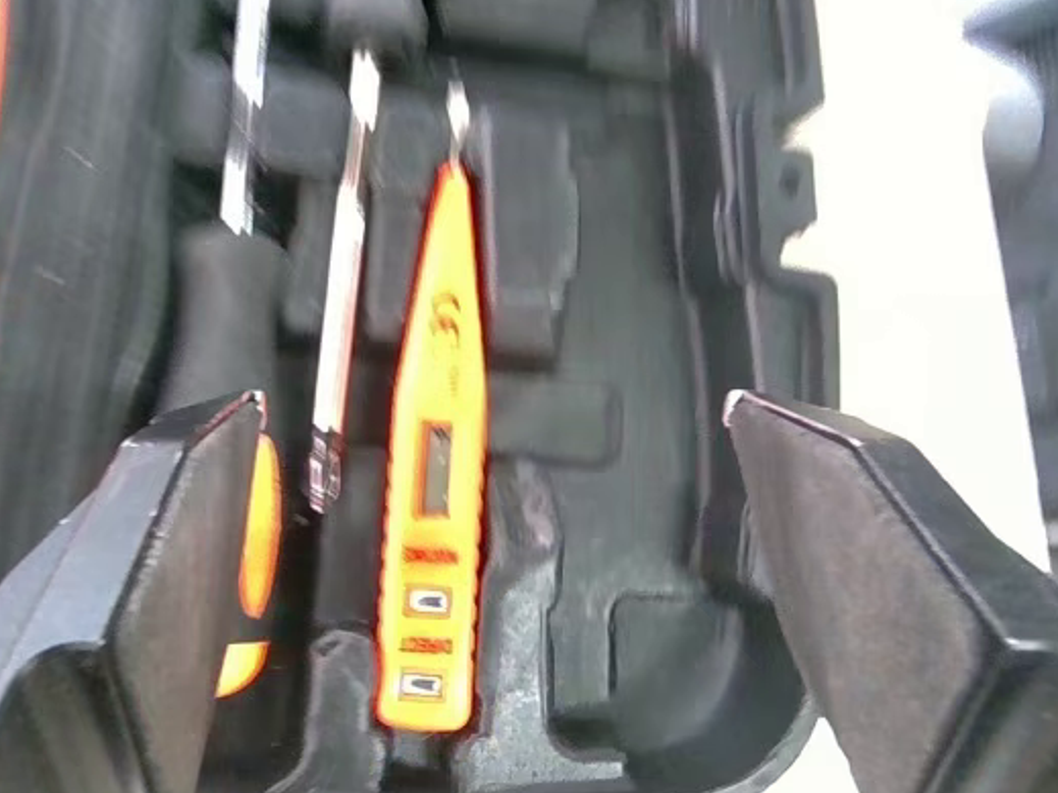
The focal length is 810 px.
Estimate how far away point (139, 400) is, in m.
0.14
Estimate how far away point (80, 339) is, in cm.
13.9
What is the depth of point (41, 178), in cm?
14.3
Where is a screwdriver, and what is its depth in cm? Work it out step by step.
Pixel: (441, 390)
Edges: (422, 730), (456, 83)
Apparent size = sqrt((456 - 422)^2 + (730 - 83)^2) = 648 px
Physical size: about 13.2 cm
Distance from the camera = focal length * physical size / apparent size = 810 * 13.2 / 648 = 16.5 cm
